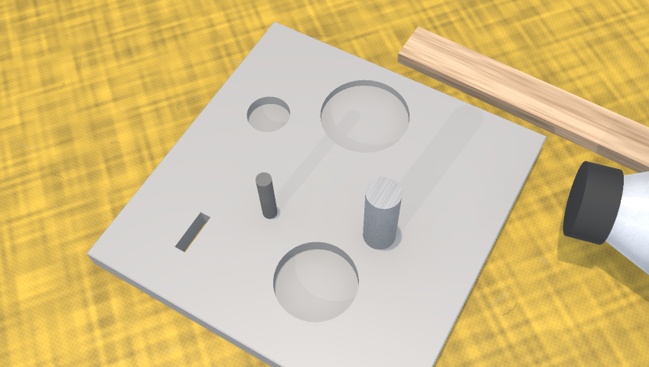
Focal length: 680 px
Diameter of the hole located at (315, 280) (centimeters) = 3.3 centimetres
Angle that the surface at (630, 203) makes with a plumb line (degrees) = 59°
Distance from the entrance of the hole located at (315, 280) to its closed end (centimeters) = 0.7 centimetres
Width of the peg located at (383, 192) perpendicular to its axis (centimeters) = 1.3 centimetres
